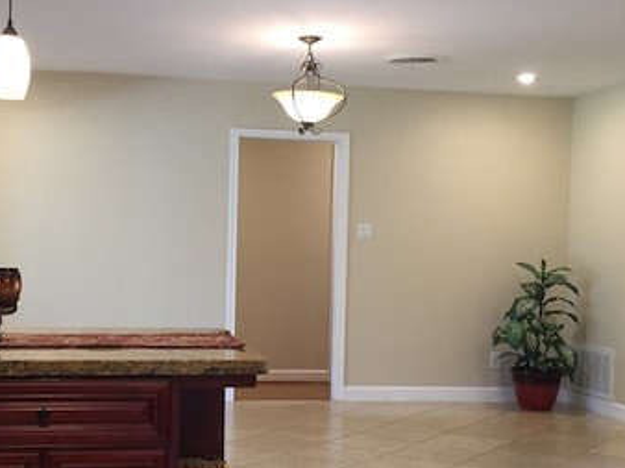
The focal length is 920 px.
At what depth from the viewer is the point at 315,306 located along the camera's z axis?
819 centimetres

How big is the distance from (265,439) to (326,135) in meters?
2.48

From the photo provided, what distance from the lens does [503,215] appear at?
7.39m

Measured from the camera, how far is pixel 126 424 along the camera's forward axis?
2.35m

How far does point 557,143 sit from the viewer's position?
7499mm

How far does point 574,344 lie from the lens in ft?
24.1

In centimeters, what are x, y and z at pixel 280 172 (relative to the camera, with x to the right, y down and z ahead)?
(-29, -53, 807)

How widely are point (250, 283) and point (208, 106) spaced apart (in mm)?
1830

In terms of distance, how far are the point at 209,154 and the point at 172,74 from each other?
640 mm

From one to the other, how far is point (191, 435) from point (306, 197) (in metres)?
5.46

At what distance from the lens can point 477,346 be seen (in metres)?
7.34

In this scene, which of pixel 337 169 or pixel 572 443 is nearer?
pixel 572 443

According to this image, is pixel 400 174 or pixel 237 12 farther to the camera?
pixel 400 174

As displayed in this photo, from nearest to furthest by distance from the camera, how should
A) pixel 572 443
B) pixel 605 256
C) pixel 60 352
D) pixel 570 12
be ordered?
pixel 60 352 → pixel 570 12 → pixel 572 443 → pixel 605 256

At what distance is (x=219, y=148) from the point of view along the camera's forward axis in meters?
6.86

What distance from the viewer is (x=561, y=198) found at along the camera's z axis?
7.51 metres

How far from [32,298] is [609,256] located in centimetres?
421

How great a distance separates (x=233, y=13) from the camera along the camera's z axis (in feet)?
15.7

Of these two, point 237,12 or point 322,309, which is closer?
point 237,12

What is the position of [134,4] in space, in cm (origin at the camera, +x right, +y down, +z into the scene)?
(-90, -115, 462)

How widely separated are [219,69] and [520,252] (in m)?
2.80

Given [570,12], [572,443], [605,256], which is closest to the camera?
[570,12]

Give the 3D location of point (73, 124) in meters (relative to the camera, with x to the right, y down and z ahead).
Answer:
(-1.73, -0.79, 6.60)
